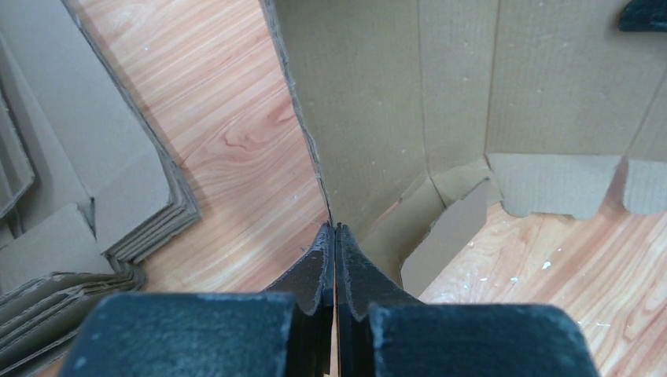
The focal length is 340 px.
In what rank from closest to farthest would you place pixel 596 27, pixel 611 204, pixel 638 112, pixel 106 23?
pixel 596 27, pixel 638 112, pixel 611 204, pixel 106 23

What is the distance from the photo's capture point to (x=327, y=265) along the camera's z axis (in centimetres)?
9.7

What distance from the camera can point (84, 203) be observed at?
0.235 m

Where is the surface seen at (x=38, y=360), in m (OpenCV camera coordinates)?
(-0.153, 0.086, 0.171)

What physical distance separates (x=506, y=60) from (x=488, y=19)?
0.028 m

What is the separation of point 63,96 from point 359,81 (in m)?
0.244

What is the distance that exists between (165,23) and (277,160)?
189 mm

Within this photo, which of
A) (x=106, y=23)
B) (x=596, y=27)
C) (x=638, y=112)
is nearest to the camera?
(x=596, y=27)

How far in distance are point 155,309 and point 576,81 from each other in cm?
23.4

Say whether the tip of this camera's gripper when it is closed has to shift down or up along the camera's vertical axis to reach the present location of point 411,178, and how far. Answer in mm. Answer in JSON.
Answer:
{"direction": "up", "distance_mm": 26}

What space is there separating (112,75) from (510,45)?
0.935 feet

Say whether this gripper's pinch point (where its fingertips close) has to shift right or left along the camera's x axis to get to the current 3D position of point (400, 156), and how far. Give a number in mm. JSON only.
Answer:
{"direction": "right", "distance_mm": 40}

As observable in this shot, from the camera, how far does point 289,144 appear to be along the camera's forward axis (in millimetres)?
274

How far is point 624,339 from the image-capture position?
219 mm

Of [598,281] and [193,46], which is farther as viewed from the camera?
[193,46]

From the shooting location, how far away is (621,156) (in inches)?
8.71

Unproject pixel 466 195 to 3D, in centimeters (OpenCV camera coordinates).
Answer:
(8.4, 0.2, 22.6)

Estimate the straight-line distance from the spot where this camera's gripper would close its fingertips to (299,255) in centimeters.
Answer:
10.0

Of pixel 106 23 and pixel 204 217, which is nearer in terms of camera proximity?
pixel 204 217

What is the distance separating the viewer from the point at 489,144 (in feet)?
0.768

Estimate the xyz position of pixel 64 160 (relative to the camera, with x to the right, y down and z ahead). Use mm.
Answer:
(-203, -23, 248)

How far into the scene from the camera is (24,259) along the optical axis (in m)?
0.213

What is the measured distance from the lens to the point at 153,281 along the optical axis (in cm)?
23.6

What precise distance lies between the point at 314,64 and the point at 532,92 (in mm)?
139

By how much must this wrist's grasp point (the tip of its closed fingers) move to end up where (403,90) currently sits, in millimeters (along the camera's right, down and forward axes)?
(36, -73, 37)

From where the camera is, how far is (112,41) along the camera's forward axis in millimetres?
315

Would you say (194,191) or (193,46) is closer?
(194,191)
